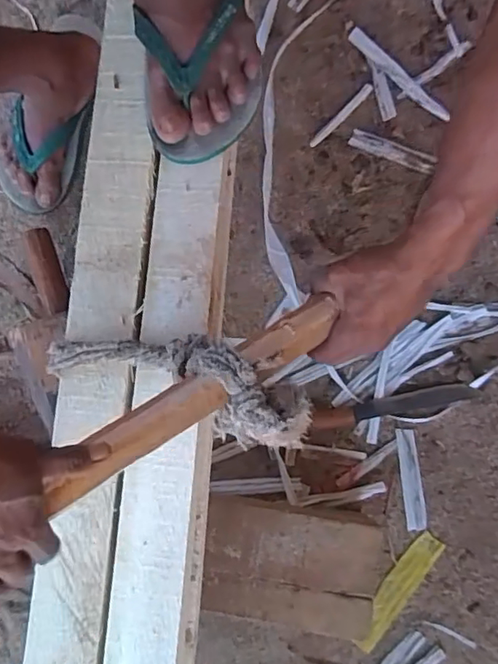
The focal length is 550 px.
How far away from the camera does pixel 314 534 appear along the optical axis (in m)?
0.62

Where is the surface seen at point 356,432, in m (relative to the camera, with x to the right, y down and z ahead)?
(0.136, 0.133, 0.740)

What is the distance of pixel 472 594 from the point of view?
70.6cm

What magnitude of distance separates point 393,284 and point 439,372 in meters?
0.34

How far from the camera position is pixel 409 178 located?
0.78 m

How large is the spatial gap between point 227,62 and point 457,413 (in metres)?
0.52

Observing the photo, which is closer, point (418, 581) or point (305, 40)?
point (418, 581)

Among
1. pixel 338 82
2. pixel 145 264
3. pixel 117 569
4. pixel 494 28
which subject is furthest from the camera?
pixel 338 82

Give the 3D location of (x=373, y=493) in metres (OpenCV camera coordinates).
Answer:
(0.152, 0.205, 0.710)

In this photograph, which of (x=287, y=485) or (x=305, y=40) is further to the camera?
(x=305, y=40)

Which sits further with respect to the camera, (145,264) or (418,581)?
(418,581)

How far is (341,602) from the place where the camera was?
607 mm

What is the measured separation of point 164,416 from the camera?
40.6 centimetres

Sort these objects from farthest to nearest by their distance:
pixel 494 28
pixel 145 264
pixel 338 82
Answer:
pixel 338 82, pixel 145 264, pixel 494 28

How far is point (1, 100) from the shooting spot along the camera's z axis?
30.34 inches

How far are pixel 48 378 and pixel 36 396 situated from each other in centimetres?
2.9

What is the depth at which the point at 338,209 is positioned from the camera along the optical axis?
0.77 meters

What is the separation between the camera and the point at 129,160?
515mm

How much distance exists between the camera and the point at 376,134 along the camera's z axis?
30.77 inches

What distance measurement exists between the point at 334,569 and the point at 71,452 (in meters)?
0.38

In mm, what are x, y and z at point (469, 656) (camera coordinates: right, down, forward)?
(265, 398, 698)

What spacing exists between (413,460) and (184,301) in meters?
0.41

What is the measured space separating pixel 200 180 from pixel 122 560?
35.1 centimetres
